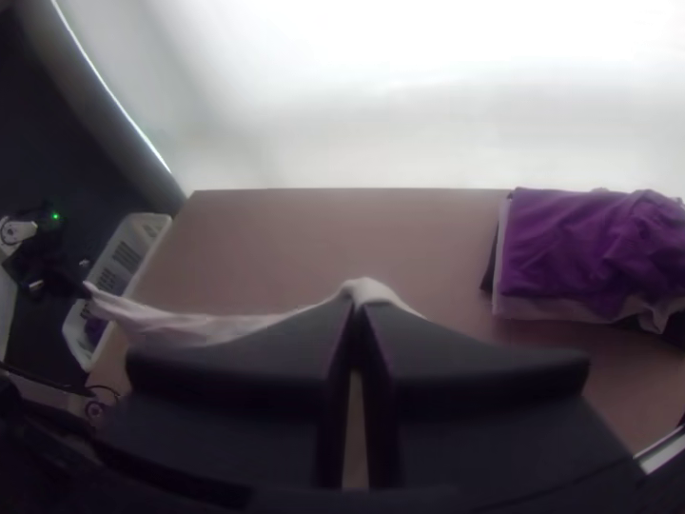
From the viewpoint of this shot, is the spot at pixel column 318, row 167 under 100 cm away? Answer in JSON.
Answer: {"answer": true}
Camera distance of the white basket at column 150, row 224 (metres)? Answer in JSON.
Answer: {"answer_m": 0.966}
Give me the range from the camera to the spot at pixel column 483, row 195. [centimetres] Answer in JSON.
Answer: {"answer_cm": 52.3}
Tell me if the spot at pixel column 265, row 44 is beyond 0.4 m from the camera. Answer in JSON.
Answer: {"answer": true}
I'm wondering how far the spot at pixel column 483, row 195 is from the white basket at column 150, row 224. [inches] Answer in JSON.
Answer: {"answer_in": 39.3}
